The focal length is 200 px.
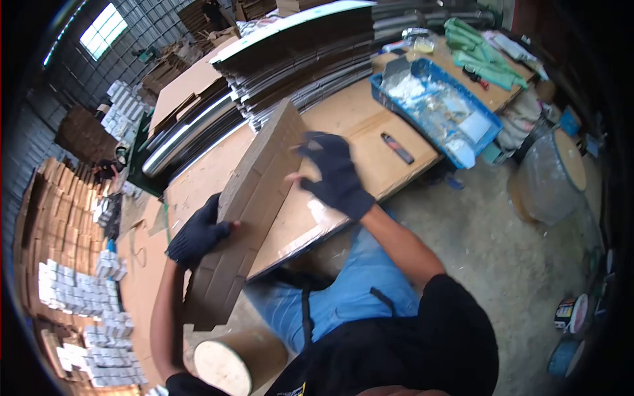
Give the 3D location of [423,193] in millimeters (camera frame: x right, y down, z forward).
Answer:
(731, -57, 1207)

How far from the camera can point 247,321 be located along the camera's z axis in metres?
1.238

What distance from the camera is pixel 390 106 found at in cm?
48.9

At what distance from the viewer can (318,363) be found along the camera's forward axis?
0.997 feet

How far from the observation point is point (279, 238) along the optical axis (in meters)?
0.465

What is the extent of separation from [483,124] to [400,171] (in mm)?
315

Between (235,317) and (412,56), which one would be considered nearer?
(412,56)

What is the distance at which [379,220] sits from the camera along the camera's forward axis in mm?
360

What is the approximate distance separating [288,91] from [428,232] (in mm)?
1103

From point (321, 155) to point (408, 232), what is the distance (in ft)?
0.710

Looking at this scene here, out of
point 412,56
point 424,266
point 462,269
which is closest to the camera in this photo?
point 424,266

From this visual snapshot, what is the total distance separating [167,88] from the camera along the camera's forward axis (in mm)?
663

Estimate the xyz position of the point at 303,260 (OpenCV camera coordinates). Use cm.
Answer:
(-5.6, 36.4, 122.8)

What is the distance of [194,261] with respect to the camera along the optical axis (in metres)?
0.317

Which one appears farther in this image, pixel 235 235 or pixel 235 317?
pixel 235 317

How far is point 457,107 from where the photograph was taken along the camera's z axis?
42.2 cm

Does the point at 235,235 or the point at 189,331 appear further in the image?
the point at 189,331

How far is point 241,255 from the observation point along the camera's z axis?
1.360ft

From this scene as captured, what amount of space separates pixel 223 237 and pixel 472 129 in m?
0.646

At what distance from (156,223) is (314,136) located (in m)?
2.339

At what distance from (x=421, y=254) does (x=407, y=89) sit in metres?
0.496

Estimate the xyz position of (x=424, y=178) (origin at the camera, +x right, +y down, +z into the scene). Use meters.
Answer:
(0.747, -0.156, 1.205)

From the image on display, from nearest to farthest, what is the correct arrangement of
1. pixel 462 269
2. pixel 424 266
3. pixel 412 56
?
pixel 424 266
pixel 412 56
pixel 462 269
